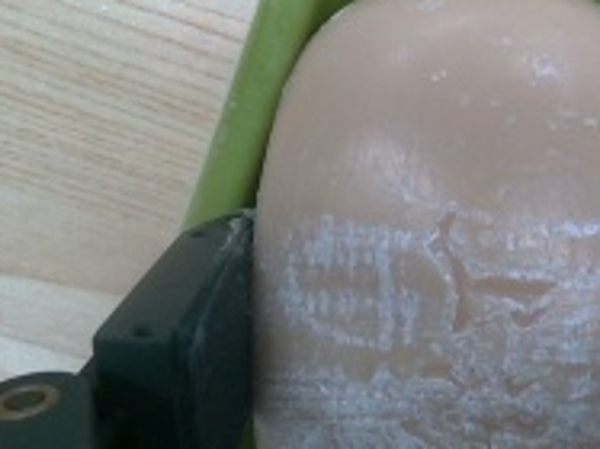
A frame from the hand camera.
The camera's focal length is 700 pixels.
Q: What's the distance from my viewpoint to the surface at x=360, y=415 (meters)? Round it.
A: 0.08 m.
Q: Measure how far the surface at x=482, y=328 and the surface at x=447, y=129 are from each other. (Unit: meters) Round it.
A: 0.02 m.
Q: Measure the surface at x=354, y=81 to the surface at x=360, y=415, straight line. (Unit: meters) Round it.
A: 0.04 m.
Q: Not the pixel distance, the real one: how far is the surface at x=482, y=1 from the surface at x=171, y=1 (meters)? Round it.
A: 0.06 m.
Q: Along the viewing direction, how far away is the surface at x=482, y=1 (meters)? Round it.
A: 0.08 m.
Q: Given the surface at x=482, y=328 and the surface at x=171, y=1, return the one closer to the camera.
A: The surface at x=482, y=328.
